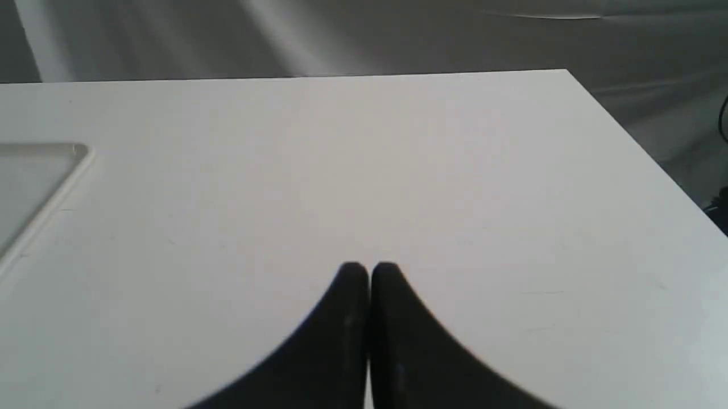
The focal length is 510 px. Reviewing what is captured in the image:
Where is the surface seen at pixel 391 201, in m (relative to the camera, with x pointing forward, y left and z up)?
(0.452, -0.024, -0.009)

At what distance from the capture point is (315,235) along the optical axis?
1.344 ft

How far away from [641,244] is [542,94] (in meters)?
0.305

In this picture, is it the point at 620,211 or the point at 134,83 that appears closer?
the point at 620,211

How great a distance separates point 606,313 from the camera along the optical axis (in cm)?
35.3

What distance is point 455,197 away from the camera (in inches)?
18.24

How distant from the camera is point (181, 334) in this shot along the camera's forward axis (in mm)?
323

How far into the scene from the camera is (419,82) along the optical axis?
68.9 cm

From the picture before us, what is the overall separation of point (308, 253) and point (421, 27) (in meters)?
0.750

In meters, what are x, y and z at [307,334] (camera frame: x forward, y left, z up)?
(0.085, 0.009, -0.024)

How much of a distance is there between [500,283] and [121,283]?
26.9 cm

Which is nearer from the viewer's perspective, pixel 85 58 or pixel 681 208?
pixel 681 208

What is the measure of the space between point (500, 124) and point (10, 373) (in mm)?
503

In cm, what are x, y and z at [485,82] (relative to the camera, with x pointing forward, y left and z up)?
(69.4, -16.5, 15.0)

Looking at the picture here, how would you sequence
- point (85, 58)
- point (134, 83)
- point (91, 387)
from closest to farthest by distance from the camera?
point (91, 387) < point (134, 83) < point (85, 58)

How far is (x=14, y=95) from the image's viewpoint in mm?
594

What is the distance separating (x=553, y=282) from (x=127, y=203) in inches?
13.79

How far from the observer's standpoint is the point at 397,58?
105.1 centimetres

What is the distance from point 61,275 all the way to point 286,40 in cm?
74.1

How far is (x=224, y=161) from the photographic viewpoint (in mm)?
498

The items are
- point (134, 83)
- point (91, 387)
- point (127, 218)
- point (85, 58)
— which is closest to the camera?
point (91, 387)

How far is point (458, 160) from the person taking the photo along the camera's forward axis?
0.518m

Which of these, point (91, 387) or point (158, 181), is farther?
point (158, 181)
